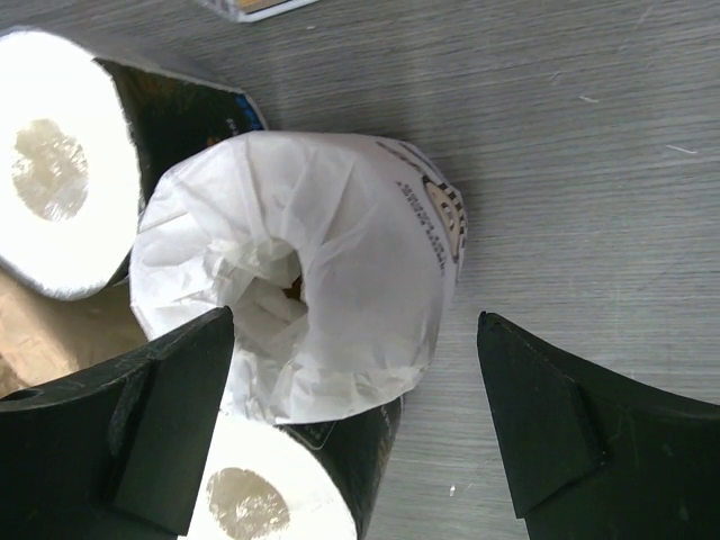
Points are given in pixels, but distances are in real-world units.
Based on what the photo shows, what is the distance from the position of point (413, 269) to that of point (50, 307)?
0.511 feet

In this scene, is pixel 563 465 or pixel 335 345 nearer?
pixel 563 465

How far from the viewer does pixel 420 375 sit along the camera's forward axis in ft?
0.446

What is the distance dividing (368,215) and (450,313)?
0.435 feet

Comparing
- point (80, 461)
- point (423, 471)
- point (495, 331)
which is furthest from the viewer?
point (423, 471)

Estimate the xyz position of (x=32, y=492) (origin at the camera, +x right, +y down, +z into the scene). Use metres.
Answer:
(-0.047, 0.032, 0.062)

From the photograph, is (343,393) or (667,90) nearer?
(343,393)

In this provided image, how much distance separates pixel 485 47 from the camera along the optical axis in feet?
0.686

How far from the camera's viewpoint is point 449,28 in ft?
0.693

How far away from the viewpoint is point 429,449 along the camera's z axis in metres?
0.268

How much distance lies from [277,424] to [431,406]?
0.405 feet

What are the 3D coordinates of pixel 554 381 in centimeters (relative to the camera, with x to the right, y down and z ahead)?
(4.0, 2.3, 9.0)

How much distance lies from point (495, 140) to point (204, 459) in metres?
0.187

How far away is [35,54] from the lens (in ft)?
0.508

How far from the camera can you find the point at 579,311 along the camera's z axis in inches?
8.90

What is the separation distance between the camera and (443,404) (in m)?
0.258

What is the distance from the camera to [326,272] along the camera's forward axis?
0.426ft
